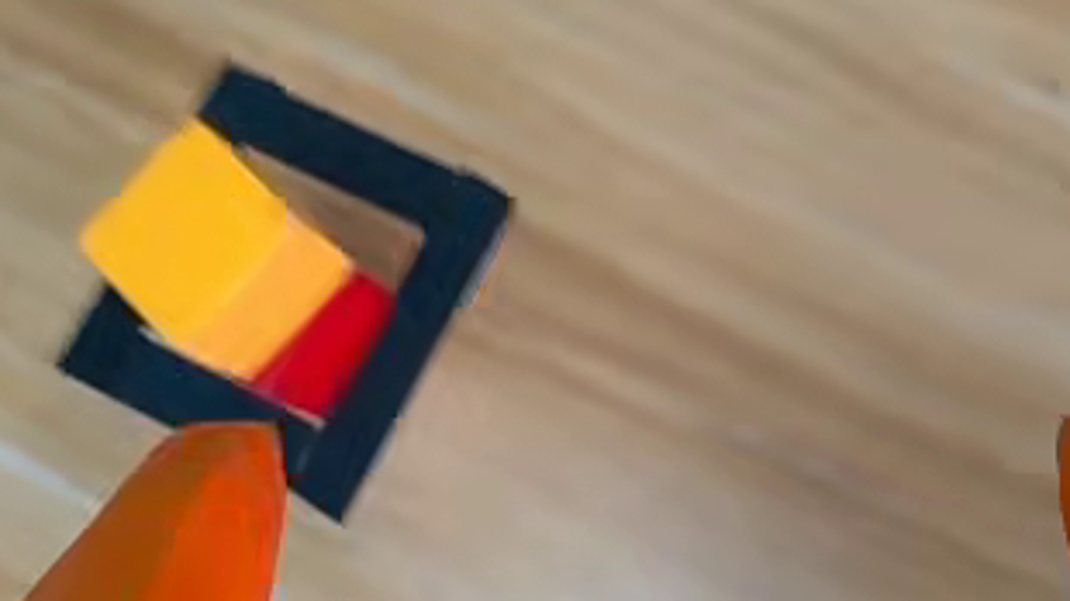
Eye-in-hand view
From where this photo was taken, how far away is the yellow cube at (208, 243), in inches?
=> 11.9 in.
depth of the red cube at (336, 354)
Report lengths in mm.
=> 361 mm.
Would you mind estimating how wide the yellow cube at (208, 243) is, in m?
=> 0.051 m.
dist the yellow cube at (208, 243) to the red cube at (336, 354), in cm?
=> 6.5 cm.
